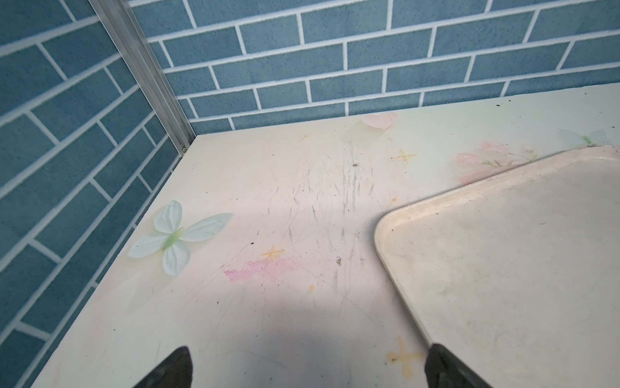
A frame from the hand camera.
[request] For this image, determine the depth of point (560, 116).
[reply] Point (560, 116) sits about 31.1 cm away.
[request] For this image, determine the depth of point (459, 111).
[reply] Point (459, 111) sits about 35.5 cm away.
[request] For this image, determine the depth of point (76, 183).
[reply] Point (76, 183) sits about 29.3 cm away.
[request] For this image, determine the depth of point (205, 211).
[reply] Point (205, 211) sits about 29.6 cm away.
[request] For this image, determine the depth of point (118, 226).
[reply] Point (118, 226) sits about 33.8 cm away.
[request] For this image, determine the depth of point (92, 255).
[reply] Point (92, 255) sits about 29.9 cm away.
